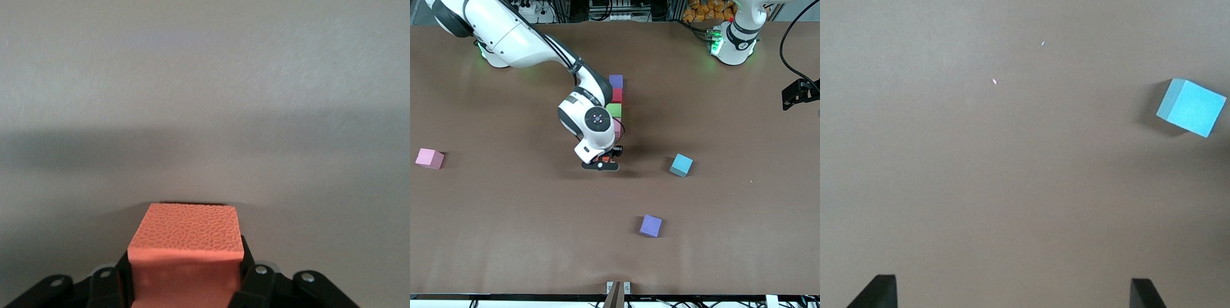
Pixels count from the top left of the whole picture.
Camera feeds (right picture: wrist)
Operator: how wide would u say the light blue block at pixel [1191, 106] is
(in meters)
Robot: 0.080 m.
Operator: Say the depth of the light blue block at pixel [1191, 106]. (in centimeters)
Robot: 52.6 cm.
